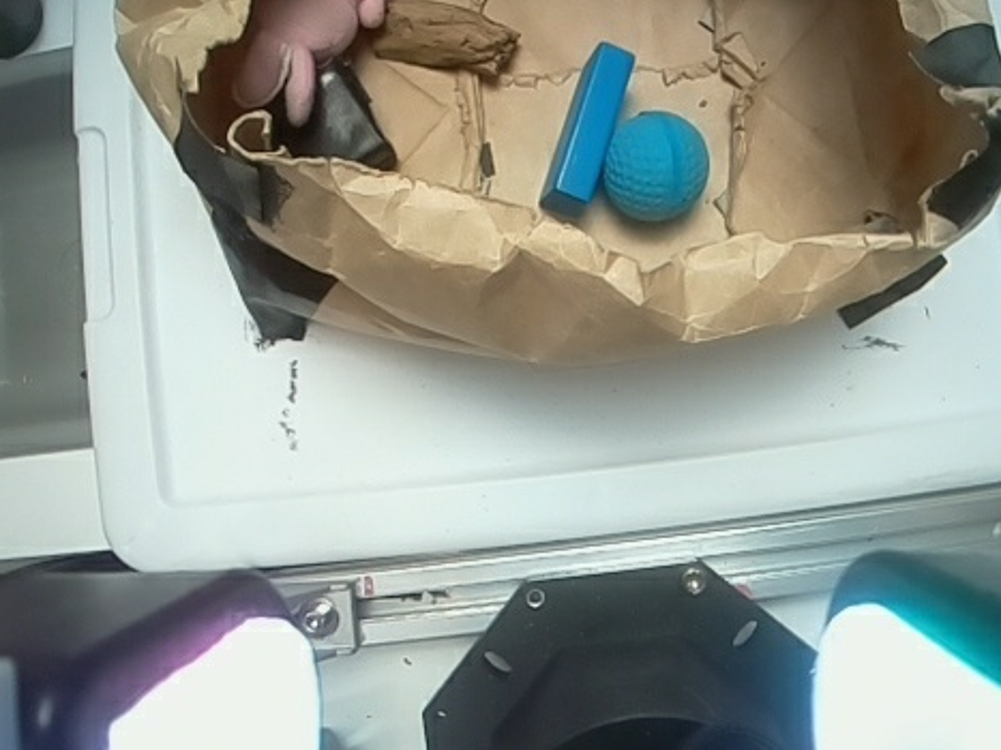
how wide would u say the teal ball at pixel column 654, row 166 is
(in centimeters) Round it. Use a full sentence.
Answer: The teal ball at pixel column 654, row 166 is approximately 4 cm in width.
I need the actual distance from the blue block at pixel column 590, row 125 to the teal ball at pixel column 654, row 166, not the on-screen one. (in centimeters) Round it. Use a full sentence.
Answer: The blue block at pixel column 590, row 125 and the teal ball at pixel column 654, row 166 sit about 3 cm from each other.
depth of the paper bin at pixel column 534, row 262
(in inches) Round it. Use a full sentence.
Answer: The depth of the paper bin at pixel column 534, row 262 is 7 in.
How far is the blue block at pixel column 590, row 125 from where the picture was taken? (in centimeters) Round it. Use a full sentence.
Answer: From the lens, the blue block at pixel column 590, row 125 is about 26 cm away.
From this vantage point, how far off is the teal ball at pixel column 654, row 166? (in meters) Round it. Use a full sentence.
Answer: From the lens, the teal ball at pixel column 654, row 166 is about 0.25 m away.
